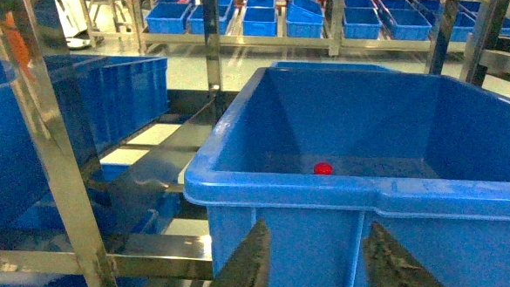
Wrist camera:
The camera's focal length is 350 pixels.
How far does the hand have to reach forward to get level with the blue bin at column 481, row 235, in centimeters? 8.9 centimeters from the fingertips.
Gripper needs to face the blue bin at column 481, row 235. What's the shift across and up/down, in centimeters? Correction is 11.2 centimeters to the right and 8.6 centimeters down.
